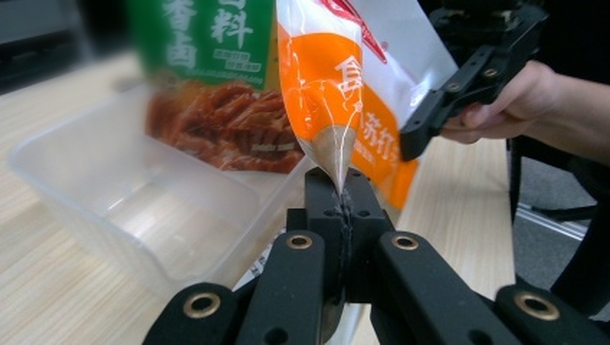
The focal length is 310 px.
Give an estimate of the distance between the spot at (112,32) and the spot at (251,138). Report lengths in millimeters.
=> 1993
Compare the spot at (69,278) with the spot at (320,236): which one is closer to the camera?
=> spot at (320,236)
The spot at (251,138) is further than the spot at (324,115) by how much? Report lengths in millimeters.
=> 197
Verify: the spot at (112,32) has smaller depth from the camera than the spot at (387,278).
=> No.
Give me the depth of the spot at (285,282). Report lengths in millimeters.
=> 58
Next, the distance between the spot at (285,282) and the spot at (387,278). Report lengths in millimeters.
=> 23
